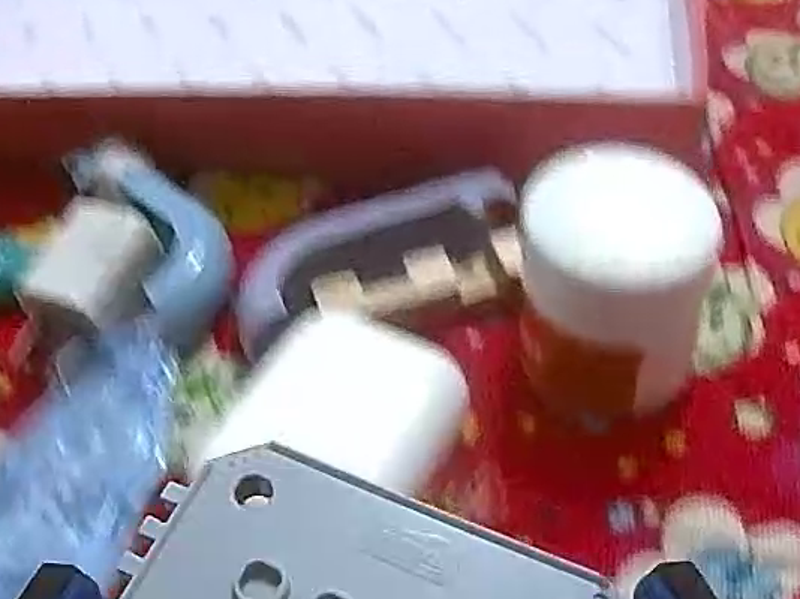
How wide is the white round lid near 608,213, so I know how far to open the claw? (in metres) Number only.
Answer:
0.040
